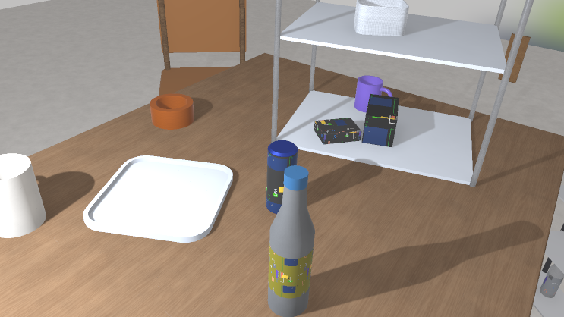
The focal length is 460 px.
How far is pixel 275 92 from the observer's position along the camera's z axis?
0.990m

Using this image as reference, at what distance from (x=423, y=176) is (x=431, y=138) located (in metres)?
0.167

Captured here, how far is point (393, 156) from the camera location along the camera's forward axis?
102.8 centimetres

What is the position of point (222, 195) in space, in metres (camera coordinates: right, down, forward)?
(-0.114, 0.070, 0.876)

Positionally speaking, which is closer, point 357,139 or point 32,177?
point 32,177

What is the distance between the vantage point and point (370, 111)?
105.5 centimetres

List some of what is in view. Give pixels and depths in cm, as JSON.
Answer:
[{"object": "mug", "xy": [9, 196], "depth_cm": 74.0}, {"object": "box", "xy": [380, 120], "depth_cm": 103.3}]

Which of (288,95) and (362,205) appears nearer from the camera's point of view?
(362,205)

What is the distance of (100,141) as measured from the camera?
3.441 ft

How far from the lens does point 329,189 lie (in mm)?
924

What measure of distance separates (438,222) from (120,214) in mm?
582

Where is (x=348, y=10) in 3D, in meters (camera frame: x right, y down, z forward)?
(0.164, -0.366, 1.121)

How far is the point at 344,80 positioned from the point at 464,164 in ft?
1.719

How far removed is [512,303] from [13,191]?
0.797 meters

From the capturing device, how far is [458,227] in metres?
0.838

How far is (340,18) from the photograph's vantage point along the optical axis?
1059mm

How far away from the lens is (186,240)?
78.0cm

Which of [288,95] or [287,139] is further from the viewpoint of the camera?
[288,95]
